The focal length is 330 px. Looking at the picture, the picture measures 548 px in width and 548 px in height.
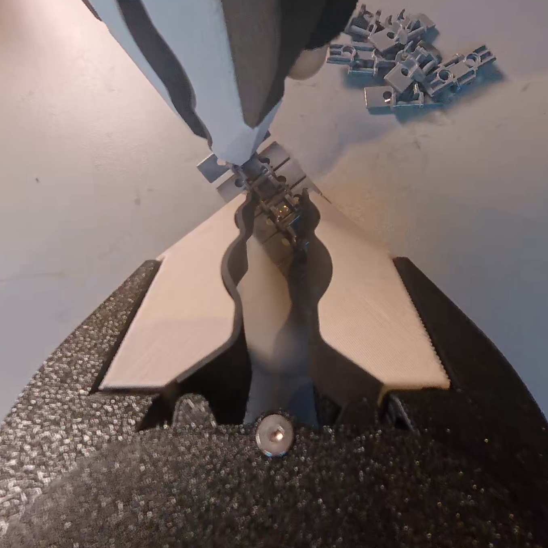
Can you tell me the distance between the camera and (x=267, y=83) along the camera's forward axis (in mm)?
61

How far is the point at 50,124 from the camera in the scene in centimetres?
16.4

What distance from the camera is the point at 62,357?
7.3 centimetres

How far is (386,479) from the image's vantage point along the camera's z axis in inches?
2.03

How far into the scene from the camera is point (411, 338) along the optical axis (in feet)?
0.24

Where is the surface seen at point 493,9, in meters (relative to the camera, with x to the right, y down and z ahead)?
(0.116, -0.141, 0.148)

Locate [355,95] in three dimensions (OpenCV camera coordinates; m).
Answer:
(0.042, -0.093, 0.153)

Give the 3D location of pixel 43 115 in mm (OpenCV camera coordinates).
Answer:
(-121, -85, 164)

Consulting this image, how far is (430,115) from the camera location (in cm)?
15.0

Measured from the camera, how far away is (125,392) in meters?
0.07

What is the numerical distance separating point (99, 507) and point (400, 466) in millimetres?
43

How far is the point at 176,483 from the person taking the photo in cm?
5.2

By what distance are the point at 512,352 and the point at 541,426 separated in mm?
101

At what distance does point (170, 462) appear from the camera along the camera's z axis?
5.4 cm
